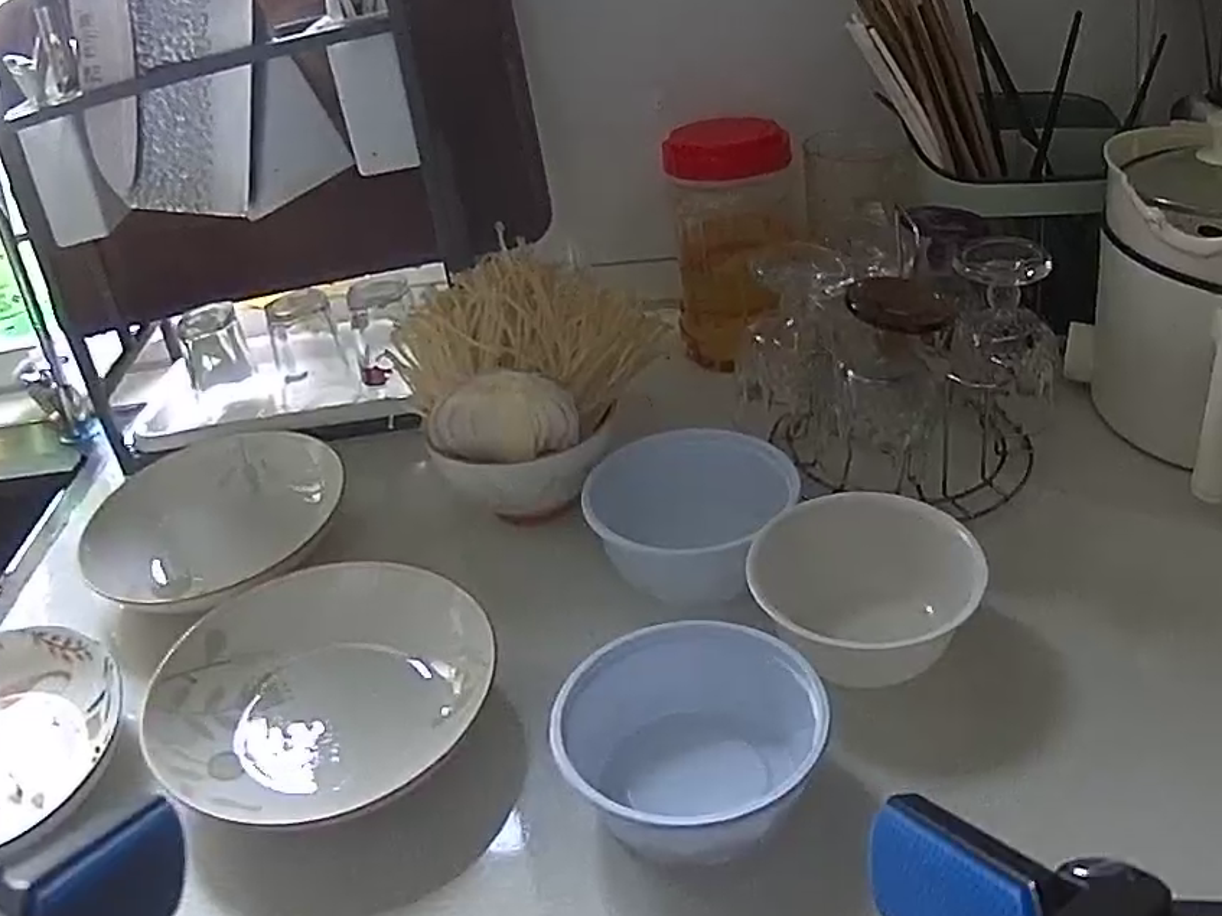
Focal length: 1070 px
The width across the big floral plate at pixel (323, 688) works out to 187 mm.
For the big floral plate at pixel (323, 688) versus the red-lidded jar at pixel (732, 173), the deeper object is the red-lidded jar.
The estimated depth of the white bowl at pixel (860, 577) from the camera is 560 mm.
